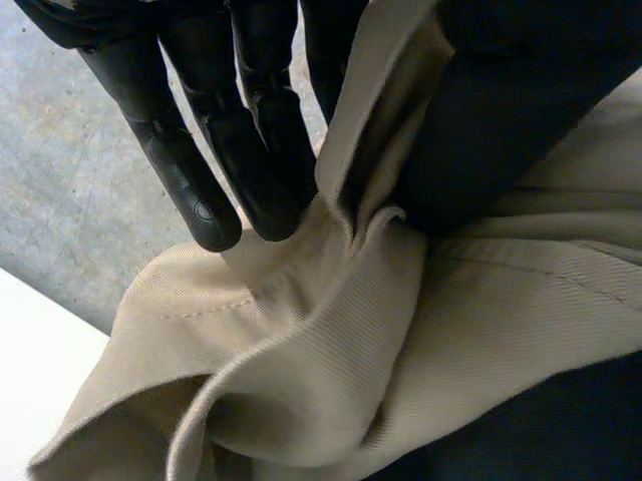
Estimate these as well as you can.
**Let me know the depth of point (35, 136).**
Roughly 0.441 m from the viewpoint.

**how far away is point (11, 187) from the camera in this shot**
Depth: 0.444 m.

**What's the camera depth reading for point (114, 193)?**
About 0.464 m from the camera.

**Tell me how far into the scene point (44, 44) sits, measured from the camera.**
0.431 m or so.

